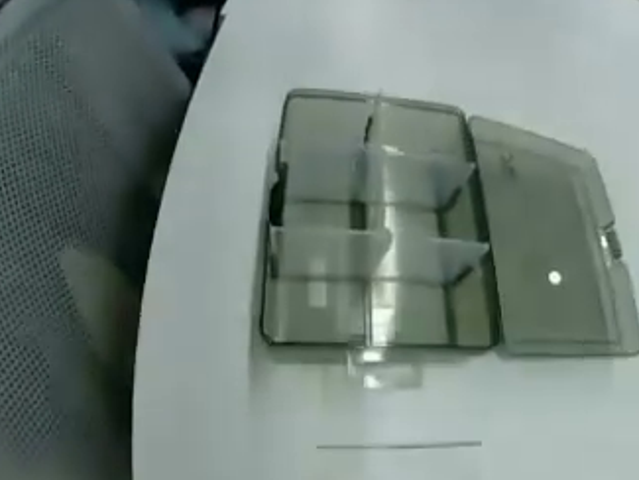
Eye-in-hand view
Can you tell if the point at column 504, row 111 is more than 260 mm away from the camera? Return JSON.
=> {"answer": true}
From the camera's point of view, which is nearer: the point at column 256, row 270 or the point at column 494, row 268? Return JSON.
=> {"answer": "point at column 494, row 268"}
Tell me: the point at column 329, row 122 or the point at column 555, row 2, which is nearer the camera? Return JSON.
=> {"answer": "point at column 329, row 122"}
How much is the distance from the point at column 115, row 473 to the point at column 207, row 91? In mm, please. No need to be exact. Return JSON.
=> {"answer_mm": 278}
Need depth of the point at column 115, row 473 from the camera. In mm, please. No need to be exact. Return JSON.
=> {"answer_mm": 197}
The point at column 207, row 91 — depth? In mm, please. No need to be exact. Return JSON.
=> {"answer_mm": 317}
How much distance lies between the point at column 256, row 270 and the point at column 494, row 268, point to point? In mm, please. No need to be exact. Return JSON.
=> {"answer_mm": 135}
